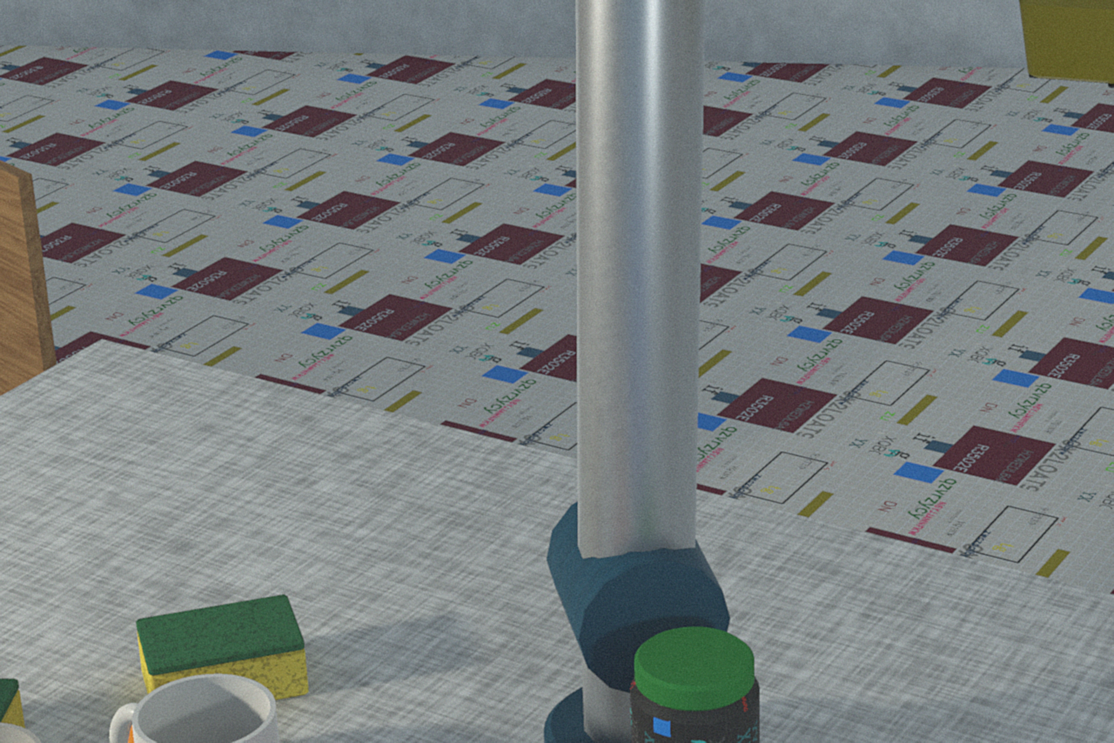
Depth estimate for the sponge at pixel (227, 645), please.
roughly 1.53m

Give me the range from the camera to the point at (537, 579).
roughly 1.67m

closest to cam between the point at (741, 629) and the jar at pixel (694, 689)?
the jar at pixel (694, 689)

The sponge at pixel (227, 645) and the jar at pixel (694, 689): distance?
roughly 0.36m

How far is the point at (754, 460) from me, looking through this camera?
roughly 3.21m

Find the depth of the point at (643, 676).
roughly 1.31m

